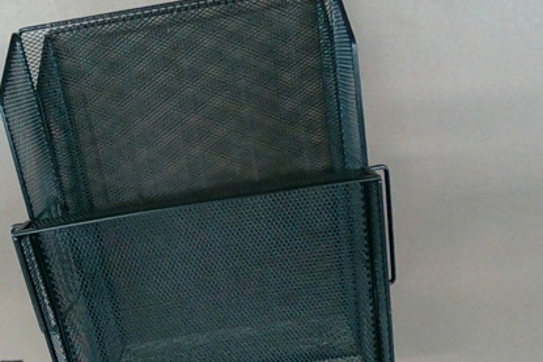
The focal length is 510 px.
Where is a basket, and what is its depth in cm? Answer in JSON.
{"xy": [204, 252], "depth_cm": 49.5}
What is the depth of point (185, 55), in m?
0.452
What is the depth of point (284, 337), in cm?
50.7
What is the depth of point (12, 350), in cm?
53.7
